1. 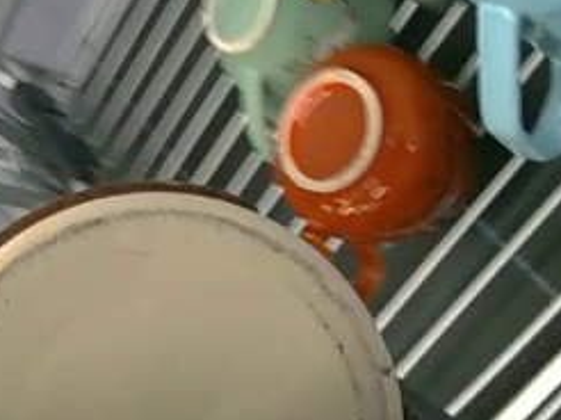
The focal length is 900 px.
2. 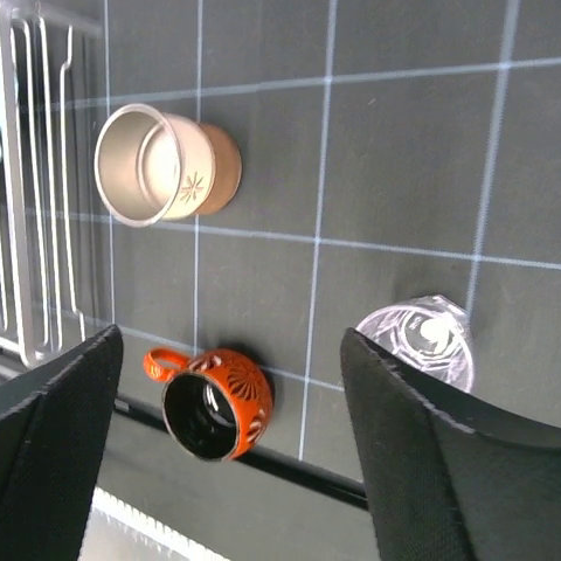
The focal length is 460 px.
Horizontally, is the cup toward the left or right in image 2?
Left
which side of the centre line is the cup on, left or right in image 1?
Right
